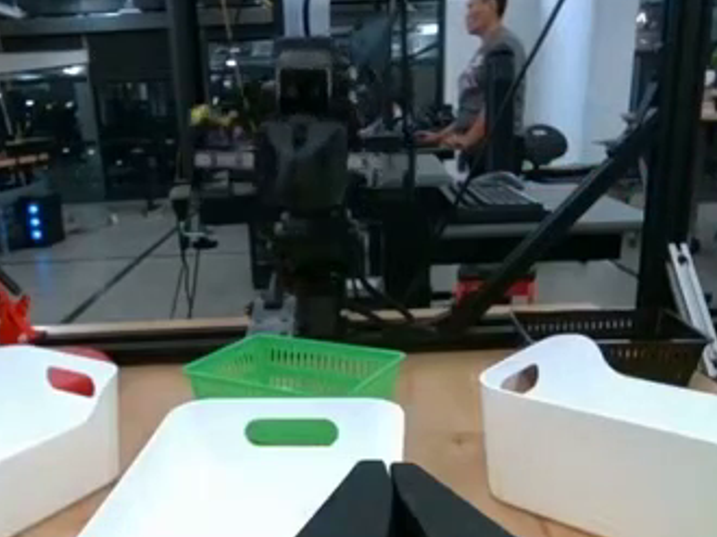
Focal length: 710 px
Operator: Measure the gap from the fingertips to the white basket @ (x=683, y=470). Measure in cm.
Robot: 31.5
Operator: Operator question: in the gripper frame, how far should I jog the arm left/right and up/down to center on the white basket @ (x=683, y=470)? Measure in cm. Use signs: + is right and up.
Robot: [18.0, -11.6]
